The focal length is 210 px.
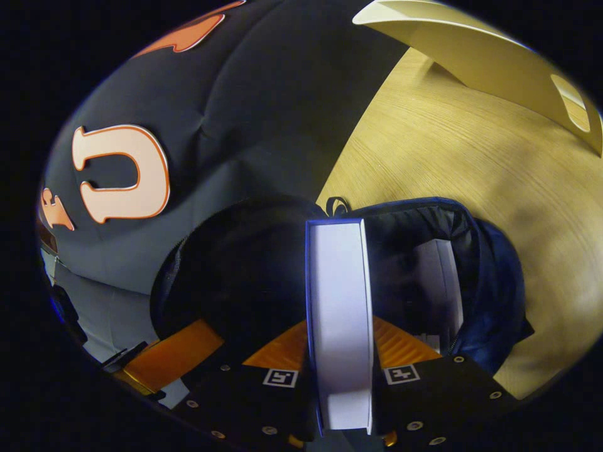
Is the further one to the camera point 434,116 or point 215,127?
point 215,127

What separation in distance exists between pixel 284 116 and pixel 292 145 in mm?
82

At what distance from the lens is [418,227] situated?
0.20 meters

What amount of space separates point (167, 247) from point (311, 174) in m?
0.46

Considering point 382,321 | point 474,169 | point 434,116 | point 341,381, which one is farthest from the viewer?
point 434,116

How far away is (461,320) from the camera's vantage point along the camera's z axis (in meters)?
0.12

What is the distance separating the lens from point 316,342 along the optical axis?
96 millimetres

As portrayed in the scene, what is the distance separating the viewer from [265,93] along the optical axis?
288 millimetres

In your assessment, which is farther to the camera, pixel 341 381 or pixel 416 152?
pixel 416 152

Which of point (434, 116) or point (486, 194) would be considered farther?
point (434, 116)

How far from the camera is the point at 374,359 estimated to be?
0.261ft

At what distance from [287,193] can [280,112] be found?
0.24 m

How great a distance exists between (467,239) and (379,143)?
0.28m

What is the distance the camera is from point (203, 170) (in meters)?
0.37

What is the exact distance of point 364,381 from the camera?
3.07 inches

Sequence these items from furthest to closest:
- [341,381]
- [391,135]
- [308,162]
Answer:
[308,162] → [391,135] → [341,381]

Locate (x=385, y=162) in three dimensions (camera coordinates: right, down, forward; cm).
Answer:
(14.7, -13.3, 32.5)

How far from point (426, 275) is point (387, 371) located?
0.15 metres

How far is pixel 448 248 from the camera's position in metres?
0.16

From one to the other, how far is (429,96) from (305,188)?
0.39 meters

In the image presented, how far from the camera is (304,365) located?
8.3 centimetres

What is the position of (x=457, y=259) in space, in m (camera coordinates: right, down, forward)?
(0.153, 0.038, 0.153)

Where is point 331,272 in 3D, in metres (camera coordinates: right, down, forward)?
(0.017, 0.031, 0.112)
